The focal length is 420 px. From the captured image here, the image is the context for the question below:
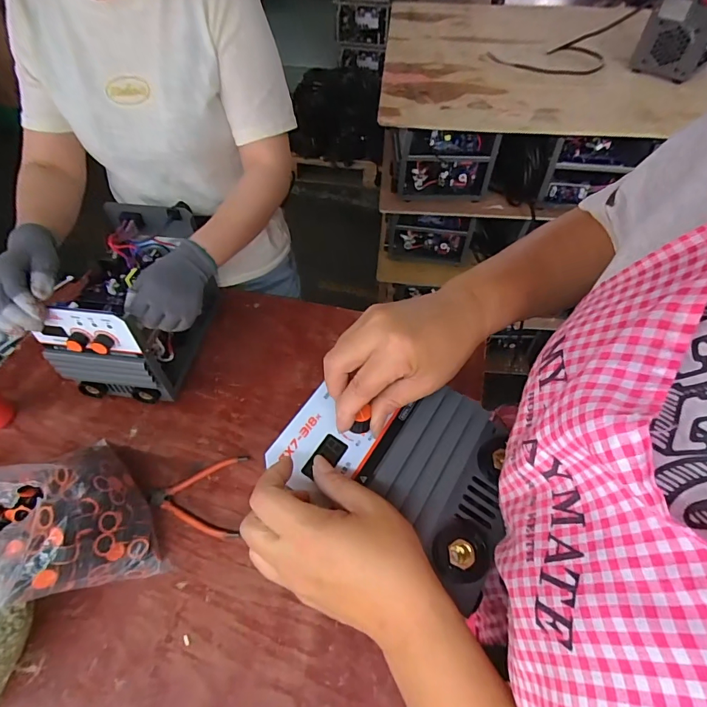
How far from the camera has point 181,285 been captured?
0.56 metres

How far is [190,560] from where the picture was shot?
526 mm

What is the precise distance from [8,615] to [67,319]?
324mm

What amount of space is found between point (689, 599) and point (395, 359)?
0.639ft

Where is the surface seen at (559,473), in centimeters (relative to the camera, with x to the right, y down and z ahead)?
(10.9, 6.3, 22.3)

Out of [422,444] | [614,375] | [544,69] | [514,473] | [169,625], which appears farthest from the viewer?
[544,69]

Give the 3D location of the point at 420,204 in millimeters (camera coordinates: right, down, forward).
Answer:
(172, -382, 1089)

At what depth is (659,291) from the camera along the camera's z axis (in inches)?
8.62

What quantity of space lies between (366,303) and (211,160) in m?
1.30

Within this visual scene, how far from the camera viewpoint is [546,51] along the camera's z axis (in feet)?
3.98

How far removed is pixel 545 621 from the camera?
0.20 meters

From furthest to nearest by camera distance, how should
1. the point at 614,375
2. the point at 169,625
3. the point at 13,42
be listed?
the point at 13,42 → the point at 169,625 → the point at 614,375

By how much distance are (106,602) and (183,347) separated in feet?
1.19

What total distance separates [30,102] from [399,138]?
0.71 m

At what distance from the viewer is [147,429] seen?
638 mm

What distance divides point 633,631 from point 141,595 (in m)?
0.53

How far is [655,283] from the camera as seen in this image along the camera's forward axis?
0.23 m

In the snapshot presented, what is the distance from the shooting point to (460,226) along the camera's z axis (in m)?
1.17

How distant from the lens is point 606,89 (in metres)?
1.08

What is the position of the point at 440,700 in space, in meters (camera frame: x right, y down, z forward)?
(0.048, 0.194, 0.237)

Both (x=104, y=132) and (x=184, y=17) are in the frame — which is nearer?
(x=184, y=17)

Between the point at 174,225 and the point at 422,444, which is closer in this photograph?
the point at 422,444

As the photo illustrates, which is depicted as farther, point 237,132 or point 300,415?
point 237,132
